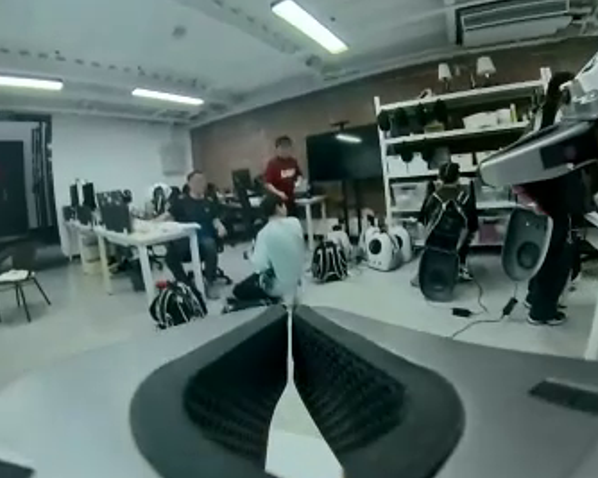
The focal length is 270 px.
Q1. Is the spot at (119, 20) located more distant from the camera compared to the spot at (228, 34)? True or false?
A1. false

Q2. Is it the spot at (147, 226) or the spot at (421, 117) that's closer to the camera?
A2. the spot at (147, 226)

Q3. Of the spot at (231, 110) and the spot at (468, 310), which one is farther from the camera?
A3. the spot at (231, 110)

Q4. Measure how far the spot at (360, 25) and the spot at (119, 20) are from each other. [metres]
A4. 2.90 m

